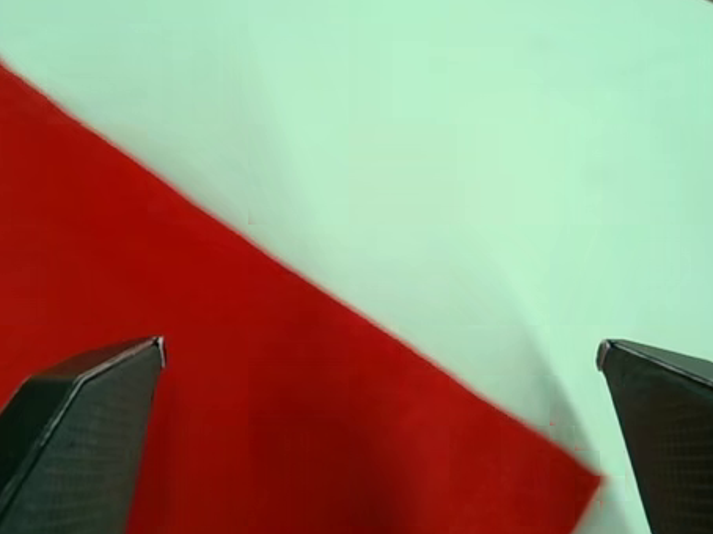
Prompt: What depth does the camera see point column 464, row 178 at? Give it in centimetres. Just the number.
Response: 14.7

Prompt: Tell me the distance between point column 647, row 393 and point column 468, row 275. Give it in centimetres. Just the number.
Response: 5.1

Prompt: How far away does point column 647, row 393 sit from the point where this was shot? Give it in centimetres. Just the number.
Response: 8.7

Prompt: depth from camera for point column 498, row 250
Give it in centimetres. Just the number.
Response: 13.6

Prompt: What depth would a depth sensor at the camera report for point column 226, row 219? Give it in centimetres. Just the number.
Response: 14.2

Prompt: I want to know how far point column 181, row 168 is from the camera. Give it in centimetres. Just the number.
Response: 15.0

